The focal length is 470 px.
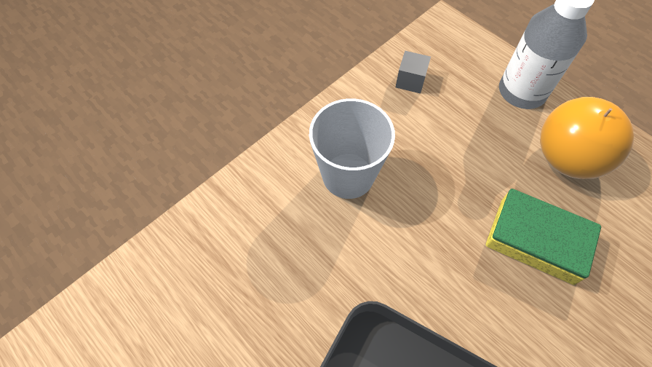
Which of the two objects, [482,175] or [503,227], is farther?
[482,175]

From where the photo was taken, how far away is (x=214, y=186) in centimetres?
48.7

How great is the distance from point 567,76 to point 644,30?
1.330ft

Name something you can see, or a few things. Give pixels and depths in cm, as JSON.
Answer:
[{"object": "cube", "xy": [412, 71], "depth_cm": 51.9}, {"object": "bottle", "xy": [545, 53], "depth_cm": 45.9}, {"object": "sponge", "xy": [544, 237], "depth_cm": 43.1}, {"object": "cup", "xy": [351, 145], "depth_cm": 48.8}]

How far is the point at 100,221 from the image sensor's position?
1.41 metres

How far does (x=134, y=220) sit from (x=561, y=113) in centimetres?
126.6

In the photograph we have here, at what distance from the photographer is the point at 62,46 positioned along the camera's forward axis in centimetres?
174.1

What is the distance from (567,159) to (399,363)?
248 millimetres

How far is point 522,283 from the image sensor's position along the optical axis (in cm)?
43.9

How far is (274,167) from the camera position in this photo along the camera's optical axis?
0.50 metres

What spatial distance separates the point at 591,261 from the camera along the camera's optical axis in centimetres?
42.0

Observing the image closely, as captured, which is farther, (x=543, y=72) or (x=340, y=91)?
(x=340, y=91)

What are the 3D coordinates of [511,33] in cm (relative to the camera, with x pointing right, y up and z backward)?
(70.0, 56.3, -176.9)

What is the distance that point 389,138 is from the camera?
16.79 inches

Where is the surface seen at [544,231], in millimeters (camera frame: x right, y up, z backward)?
(202, -45, -433)

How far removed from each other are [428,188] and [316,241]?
129mm

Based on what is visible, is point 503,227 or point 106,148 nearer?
point 503,227

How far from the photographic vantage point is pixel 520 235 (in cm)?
43.2
